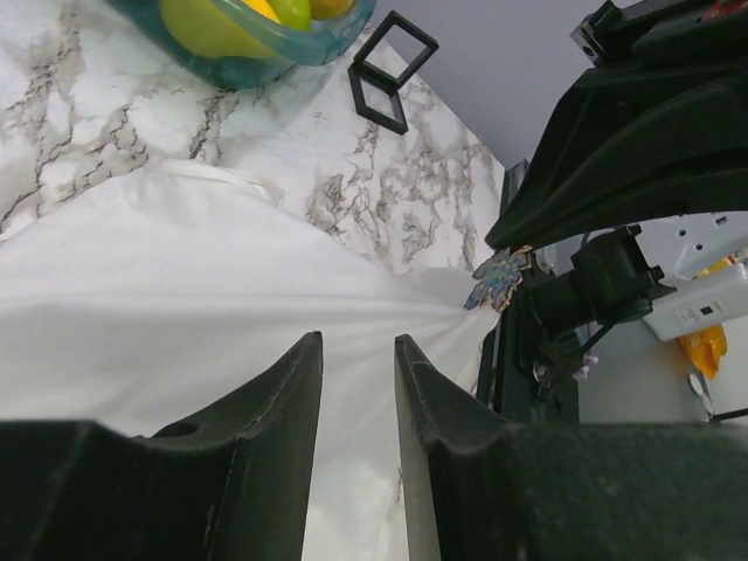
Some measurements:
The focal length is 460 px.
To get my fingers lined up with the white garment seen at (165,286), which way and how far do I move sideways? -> About 115 millimeters to the left.
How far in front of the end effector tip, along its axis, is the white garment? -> Approx. 86 millimeters.
